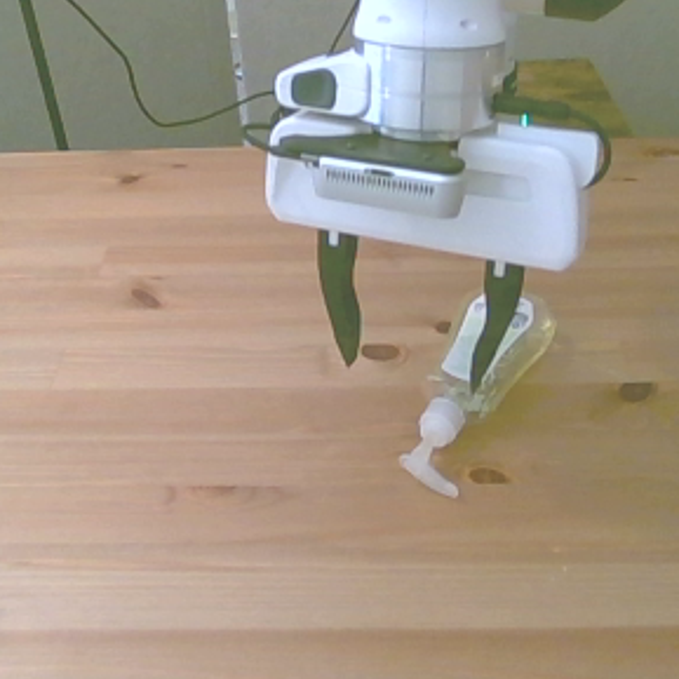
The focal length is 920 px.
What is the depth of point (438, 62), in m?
0.497
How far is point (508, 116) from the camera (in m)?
0.527
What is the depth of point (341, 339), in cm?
61.5
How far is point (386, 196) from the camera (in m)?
0.559
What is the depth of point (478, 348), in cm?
57.3
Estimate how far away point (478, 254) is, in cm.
55.3
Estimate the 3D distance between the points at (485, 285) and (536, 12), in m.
0.177
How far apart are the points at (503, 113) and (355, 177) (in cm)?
9.8
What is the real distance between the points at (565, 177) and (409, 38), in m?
0.115
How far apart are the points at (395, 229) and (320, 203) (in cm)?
5.2
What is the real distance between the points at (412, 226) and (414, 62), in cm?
10.8
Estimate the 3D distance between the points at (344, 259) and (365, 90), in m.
0.125
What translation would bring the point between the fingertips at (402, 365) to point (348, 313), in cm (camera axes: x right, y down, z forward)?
-3.6, -3.4, 0.1
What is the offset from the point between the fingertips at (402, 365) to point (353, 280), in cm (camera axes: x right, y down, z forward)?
-3.3, -5.6, -0.2
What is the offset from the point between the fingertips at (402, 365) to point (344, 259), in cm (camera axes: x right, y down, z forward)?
-3.9, -7.1, -1.9
